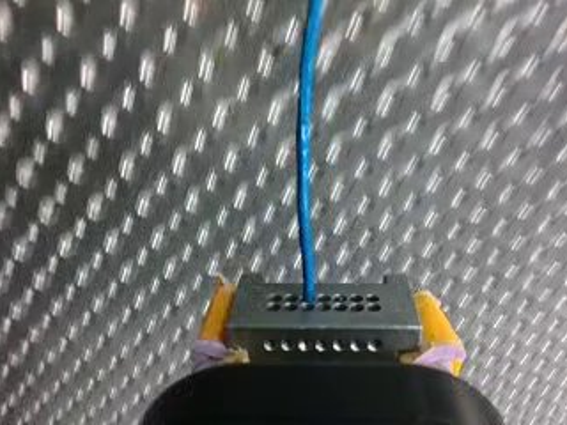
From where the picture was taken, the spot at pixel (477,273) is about 10.0 inches away.
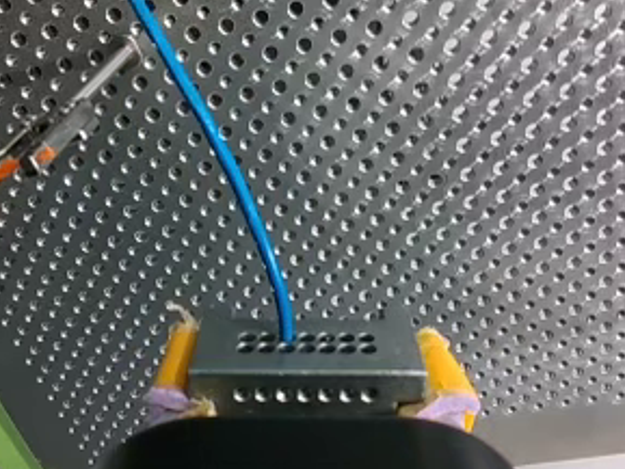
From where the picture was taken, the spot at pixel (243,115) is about 15.5 inches away.
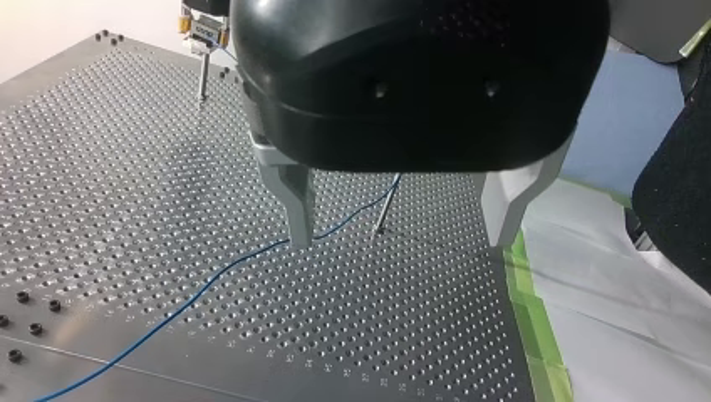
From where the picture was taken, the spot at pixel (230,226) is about 25.6 inches away.
